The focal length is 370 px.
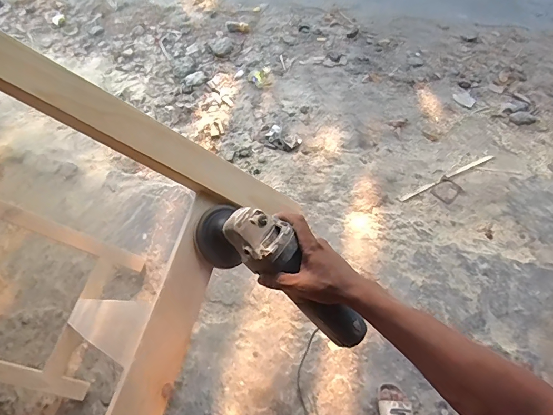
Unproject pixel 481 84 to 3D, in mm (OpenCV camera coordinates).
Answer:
(1159, -696, 2080)

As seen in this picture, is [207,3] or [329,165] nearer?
[329,165]

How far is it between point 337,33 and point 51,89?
213.1 cm

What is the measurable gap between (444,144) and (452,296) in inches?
31.18

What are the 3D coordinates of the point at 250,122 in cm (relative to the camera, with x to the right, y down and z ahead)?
(-13.9, -46.0, 199.7)

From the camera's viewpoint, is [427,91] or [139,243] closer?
[139,243]

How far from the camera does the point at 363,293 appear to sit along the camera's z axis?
461 mm

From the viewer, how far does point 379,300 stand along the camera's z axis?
1.502ft

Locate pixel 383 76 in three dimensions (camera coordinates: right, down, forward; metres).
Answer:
(0.625, -0.770, 2.152)

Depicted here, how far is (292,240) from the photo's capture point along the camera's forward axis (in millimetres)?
493

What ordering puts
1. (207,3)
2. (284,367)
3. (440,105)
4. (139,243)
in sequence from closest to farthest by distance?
(284,367) < (139,243) < (440,105) < (207,3)

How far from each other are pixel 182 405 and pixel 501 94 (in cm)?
219.2

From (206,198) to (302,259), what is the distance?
7.07 inches

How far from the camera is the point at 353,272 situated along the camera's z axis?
49.6cm

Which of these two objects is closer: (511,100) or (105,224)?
(105,224)

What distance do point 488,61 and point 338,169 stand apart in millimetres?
1237

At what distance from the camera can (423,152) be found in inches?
71.50

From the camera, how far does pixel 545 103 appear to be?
2.02 m

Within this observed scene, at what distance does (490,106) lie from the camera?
6.548 ft

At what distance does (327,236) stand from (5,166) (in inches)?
65.19

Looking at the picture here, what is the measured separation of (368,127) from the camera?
6.266 feet

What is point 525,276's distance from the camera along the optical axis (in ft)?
4.75

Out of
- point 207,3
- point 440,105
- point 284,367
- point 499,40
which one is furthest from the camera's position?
point 207,3
